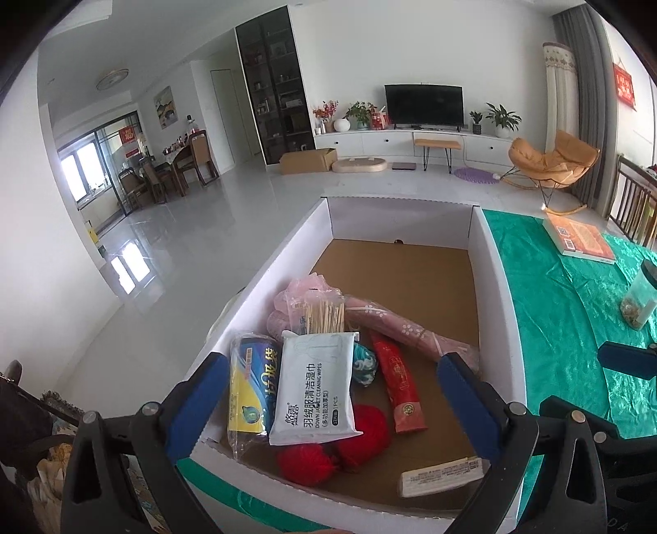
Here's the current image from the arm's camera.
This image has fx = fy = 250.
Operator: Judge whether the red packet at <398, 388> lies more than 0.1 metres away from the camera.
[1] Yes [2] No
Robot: 1
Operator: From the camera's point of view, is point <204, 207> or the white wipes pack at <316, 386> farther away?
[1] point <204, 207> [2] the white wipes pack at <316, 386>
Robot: 1
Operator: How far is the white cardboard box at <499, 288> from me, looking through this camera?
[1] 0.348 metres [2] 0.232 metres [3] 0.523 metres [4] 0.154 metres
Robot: 2
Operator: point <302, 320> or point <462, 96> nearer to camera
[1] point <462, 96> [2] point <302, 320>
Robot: 2
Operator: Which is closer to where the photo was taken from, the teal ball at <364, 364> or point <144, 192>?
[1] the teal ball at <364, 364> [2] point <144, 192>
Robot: 1
